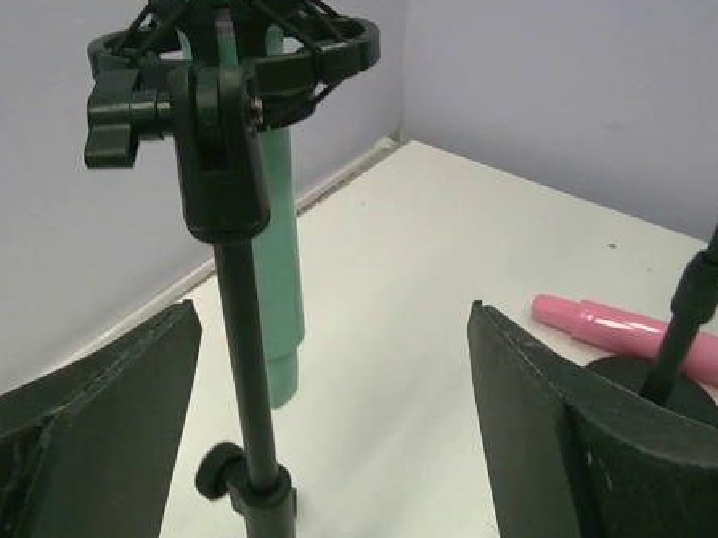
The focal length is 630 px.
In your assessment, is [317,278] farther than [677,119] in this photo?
No

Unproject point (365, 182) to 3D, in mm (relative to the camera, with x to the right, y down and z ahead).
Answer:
(7, -96, 695)

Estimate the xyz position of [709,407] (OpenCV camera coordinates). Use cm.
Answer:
(24.7, 9.7, 44.3)

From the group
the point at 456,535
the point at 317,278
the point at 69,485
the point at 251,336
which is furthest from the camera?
the point at 317,278

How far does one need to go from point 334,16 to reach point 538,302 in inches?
14.44

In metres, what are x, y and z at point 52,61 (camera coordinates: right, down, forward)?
(-0.198, -0.134, 0.398)

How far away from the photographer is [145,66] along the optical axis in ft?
0.55

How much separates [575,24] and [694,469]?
0.66 m

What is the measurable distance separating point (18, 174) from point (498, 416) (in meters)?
0.39

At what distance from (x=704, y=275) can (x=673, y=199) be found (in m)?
0.33

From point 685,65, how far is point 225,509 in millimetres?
553

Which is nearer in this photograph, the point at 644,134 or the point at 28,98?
the point at 28,98

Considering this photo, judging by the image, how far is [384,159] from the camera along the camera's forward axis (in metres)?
0.73

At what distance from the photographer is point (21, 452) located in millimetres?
75

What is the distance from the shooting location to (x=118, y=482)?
104mm

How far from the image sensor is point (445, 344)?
50.8cm

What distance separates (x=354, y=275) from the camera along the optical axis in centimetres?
57.4

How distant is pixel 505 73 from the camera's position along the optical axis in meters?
0.69

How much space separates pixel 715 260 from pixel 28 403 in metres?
0.36

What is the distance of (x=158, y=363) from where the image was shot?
123 mm

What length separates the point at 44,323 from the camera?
1.554ft

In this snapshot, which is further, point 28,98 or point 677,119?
point 677,119

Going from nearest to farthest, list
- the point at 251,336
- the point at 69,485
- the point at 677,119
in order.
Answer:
the point at 69,485
the point at 251,336
the point at 677,119
